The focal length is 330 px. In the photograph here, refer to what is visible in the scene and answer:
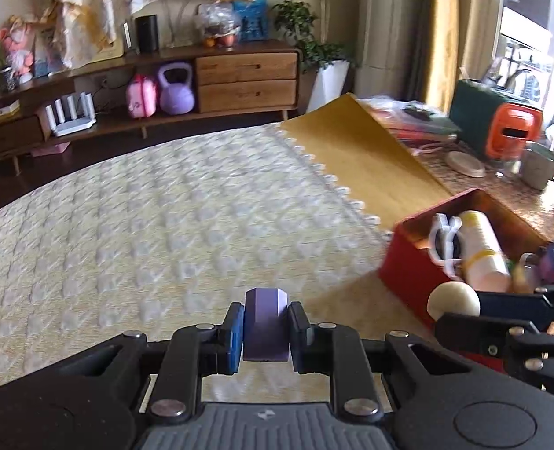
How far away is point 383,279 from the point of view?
1.075 feet

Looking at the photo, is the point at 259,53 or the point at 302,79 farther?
the point at 302,79

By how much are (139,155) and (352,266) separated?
40.7 cm

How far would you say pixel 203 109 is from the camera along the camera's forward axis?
1564 millimetres

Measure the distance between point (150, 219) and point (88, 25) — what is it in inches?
62.30

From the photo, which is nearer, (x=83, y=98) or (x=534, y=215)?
(x=534, y=215)

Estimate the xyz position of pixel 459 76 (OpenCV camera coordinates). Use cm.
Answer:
(97.6, -79.2, 143.1)

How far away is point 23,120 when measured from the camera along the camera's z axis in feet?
4.14

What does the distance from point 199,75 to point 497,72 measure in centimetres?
164.2

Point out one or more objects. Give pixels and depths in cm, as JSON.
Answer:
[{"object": "red box", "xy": [405, 265], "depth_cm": 29.3}, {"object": "purple block", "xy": [265, 322], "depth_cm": 14.2}, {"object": "quilted bed", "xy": [163, 221], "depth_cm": 39.6}]

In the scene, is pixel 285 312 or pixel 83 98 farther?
pixel 83 98

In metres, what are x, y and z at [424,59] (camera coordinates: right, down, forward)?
(0.765, -0.855, 1.425)

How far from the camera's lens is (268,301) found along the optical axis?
0.15 m

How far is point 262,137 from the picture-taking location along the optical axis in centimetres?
59.1

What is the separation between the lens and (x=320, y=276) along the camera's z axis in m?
0.33

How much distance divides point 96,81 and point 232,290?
1818mm

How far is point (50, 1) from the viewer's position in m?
1.10

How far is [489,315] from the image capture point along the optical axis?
149mm
